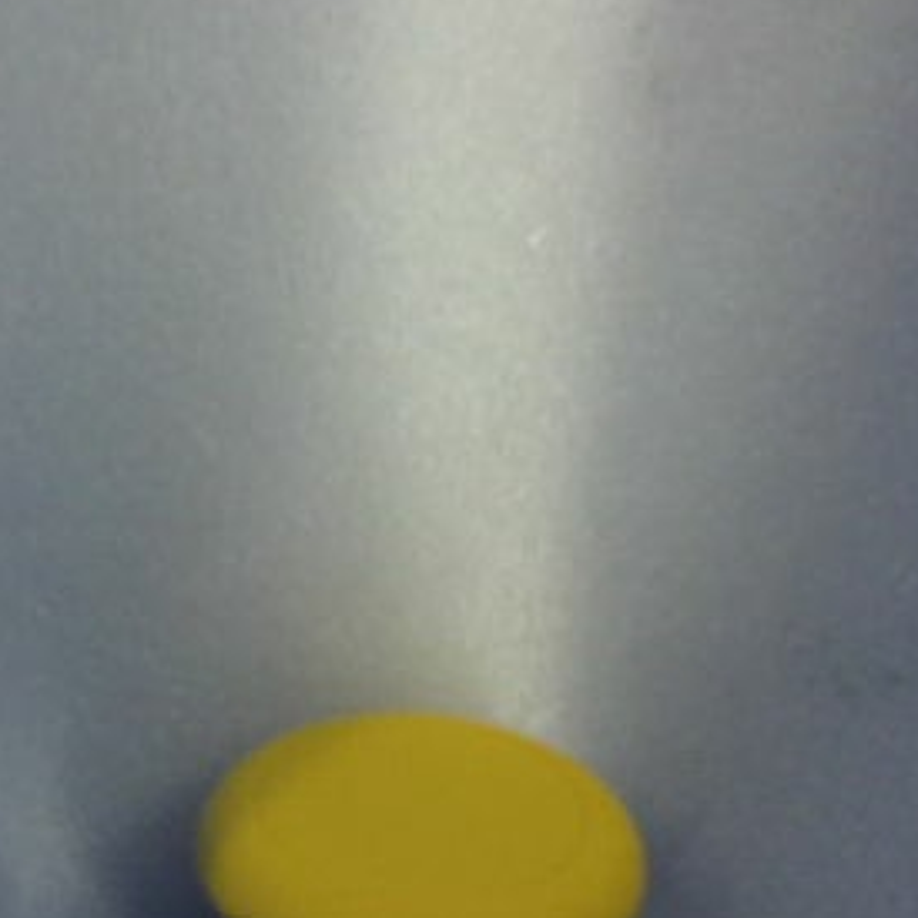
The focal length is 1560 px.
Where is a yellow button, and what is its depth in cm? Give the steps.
Location: (420, 859)
Edge pixels: (202, 861), (641, 861)
Apparent span = 641 - 202 = 439 px
True span: about 4.2 cm
Depth = focal length * true span / apparent span = 1560 * 4.2 / 439 = 14.9 cm
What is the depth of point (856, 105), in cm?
14.2
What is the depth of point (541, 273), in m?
0.146
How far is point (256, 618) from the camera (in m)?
0.156
